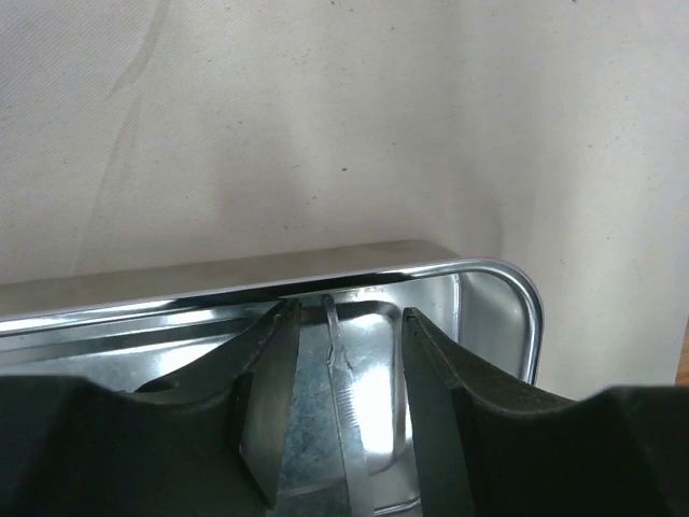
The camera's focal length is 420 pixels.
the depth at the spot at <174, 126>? Approx. 5.2 inches.
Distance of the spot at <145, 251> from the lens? Approx. 5.7 inches.
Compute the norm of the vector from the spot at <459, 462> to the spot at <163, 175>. Approx. 4.8 inches.
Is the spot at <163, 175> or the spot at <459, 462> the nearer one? The spot at <459, 462>.
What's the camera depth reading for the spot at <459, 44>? Approx. 5.7 inches.
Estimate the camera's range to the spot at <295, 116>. Approx. 5.5 inches.
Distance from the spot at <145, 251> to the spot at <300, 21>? Approx. 3.6 inches.
